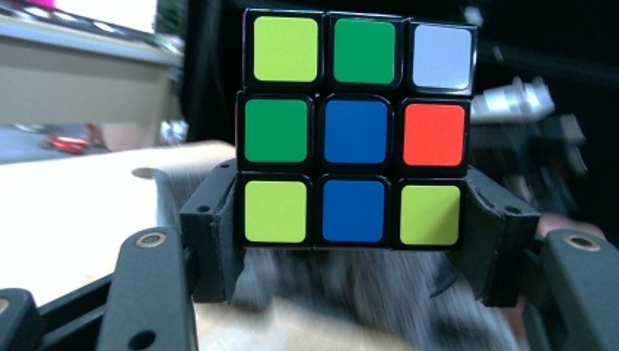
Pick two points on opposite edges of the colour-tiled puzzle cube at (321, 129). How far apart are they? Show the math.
Real size ≈ 6.0 cm
Opposite edges: (237, 127), (466, 134)
Size in pixels = √((466 - 237)² + (134 - 127)²) = 229 px
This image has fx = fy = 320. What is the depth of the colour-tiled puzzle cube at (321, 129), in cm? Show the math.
Distance = focal length × real size / size in pixels = 320 × 6.0 / 229 = 8.4 cm
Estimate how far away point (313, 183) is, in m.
0.085
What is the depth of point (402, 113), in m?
0.082
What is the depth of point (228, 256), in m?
0.079
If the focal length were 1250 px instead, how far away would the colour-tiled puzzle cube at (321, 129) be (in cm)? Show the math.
Distance = focal length × real size / size in pixels = 1250 × 6.0 / 229 = 32.8 cm
